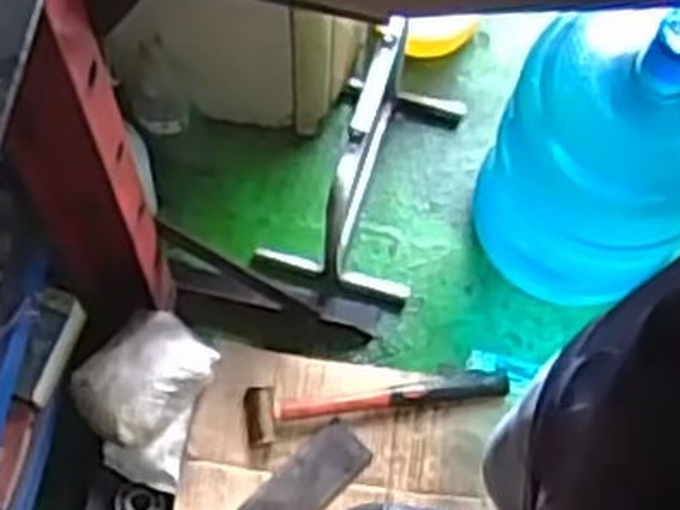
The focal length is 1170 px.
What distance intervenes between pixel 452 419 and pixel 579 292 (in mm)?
223

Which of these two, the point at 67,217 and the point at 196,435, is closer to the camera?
the point at 67,217

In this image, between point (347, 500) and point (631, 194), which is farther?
point (347, 500)

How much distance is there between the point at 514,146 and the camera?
1513 millimetres

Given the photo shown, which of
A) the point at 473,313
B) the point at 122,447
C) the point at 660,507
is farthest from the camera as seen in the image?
the point at 473,313

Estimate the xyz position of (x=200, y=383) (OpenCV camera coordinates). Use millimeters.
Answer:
(-163, 150, 1350)

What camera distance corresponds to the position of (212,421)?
1.410 m

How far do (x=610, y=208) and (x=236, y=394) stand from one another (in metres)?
0.502

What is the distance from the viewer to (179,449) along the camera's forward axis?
1.383 m

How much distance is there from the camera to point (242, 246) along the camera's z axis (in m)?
1.484

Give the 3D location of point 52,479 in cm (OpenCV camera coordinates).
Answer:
(-34.2, 26.7, 135.9)

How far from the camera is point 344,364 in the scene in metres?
1.447

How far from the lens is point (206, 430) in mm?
1408

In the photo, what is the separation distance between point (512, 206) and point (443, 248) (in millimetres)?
101

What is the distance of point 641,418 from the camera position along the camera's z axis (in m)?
0.428

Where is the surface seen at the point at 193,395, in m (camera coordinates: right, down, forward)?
(-0.172, 0.165, 1.355)

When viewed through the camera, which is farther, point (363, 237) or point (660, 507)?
point (363, 237)

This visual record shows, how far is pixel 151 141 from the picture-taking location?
1.459 meters

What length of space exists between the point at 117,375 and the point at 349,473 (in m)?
0.309

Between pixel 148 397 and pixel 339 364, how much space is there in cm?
25.5

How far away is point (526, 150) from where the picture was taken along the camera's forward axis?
59.16 inches

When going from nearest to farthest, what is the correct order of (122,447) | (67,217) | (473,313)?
(67,217) → (122,447) → (473,313)

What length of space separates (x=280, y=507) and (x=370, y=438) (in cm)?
13.8
